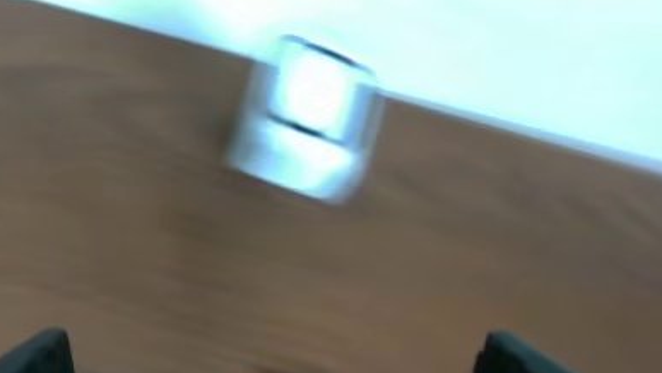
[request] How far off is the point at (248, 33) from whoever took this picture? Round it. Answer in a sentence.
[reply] That's 55 cm.
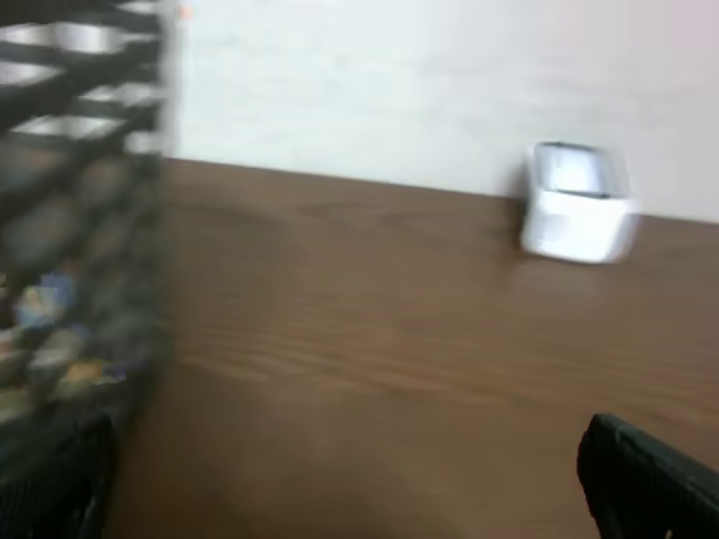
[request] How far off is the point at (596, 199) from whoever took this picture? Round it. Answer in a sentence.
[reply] That's 48 cm.
